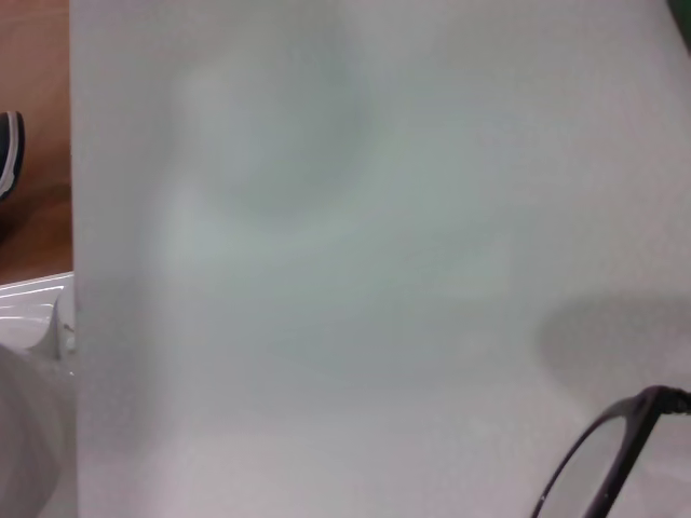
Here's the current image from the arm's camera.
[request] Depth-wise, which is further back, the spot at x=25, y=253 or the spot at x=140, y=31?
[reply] Probably the spot at x=25, y=253.
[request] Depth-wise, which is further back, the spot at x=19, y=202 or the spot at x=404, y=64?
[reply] Probably the spot at x=19, y=202.
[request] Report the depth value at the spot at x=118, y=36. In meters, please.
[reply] 0.297 metres.
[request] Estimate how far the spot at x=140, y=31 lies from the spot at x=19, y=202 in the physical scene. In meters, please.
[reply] They're about 0.968 metres apart.
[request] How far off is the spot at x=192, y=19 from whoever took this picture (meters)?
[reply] Roughly 0.298 metres.
